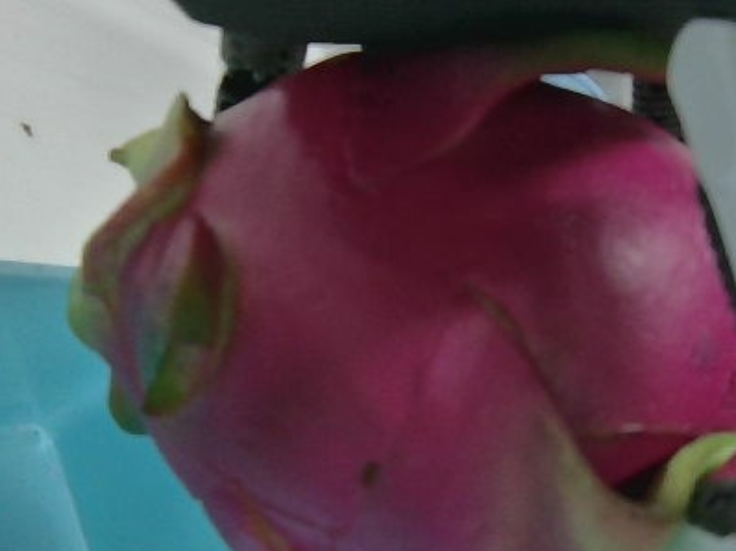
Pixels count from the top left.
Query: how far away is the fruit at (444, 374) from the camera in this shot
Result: 9.5 centimeters
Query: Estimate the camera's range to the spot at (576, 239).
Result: 9.6 centimeters
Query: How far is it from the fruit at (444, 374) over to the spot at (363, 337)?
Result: 1.0 centimeters
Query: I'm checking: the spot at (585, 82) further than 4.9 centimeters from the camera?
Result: Yes
